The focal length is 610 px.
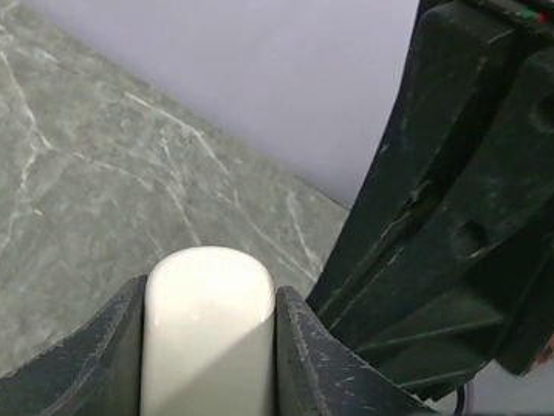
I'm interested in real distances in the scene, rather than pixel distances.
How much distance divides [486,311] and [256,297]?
3.22 inches

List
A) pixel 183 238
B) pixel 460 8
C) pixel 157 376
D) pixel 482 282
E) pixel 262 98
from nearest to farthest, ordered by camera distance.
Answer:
pixel 157 376 < pixel 460 8 < pixel 482 282 < pixel 183 238 < pixel 262 98

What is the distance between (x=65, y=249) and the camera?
50.9 centimetres

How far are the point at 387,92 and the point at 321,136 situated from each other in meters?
0.100

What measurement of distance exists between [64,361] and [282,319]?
0.047 m

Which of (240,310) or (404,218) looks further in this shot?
(404,218)

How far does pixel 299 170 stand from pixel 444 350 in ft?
1.998

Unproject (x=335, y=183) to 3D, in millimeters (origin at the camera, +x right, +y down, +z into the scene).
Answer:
(73, -31, 779)

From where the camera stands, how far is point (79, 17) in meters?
0.744

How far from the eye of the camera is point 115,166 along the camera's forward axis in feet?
1.986

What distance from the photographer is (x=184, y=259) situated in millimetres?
128

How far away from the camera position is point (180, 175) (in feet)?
2.110

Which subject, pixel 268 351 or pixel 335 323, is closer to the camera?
pixel 268 351

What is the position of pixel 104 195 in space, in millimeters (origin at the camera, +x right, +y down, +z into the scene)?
(-166, -12, 572)

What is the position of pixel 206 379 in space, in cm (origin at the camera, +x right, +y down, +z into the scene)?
(-1.4, 3.4, 11.8)

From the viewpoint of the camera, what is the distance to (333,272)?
0.537ft

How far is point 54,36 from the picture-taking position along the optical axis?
27.54 inches

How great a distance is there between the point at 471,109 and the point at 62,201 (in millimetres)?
463

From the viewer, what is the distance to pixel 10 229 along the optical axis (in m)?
0.496

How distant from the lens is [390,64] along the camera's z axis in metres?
0.673

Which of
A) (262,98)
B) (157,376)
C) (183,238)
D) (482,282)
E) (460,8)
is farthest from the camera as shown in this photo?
(262,98)

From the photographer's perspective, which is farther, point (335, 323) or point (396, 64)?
point (396, 64)

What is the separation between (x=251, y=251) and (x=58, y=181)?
20.1cm
